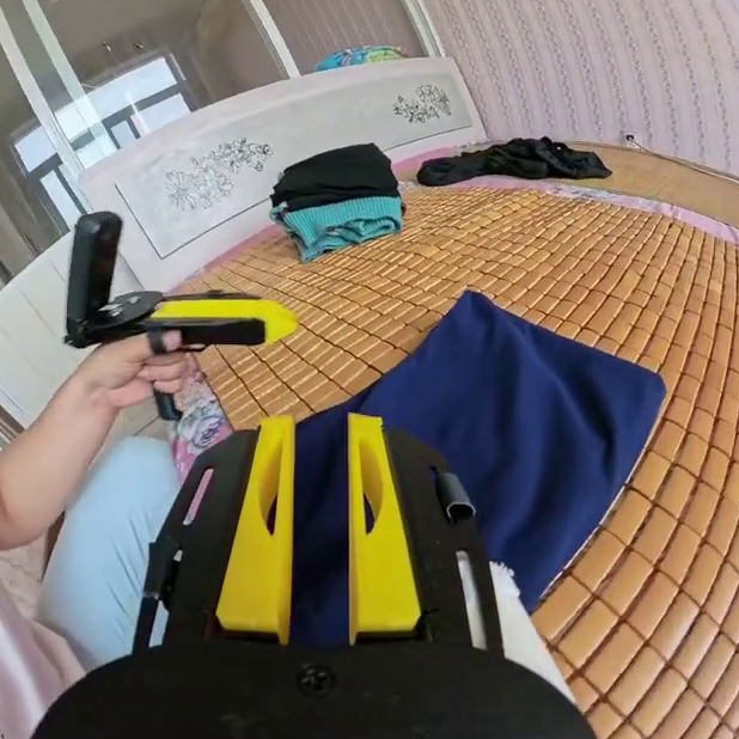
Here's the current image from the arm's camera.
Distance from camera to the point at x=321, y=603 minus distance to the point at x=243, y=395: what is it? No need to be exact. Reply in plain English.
Estimated -22 centimeters.
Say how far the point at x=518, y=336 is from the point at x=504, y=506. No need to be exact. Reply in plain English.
It comes to 18 centimeters.
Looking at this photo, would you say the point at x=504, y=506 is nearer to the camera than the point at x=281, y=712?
nope
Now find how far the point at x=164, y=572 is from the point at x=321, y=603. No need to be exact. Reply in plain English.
~16 centimeters
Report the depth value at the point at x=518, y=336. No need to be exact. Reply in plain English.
33 centimeters, roughly.
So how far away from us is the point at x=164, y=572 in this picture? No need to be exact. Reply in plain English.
Around 5 centimeters.
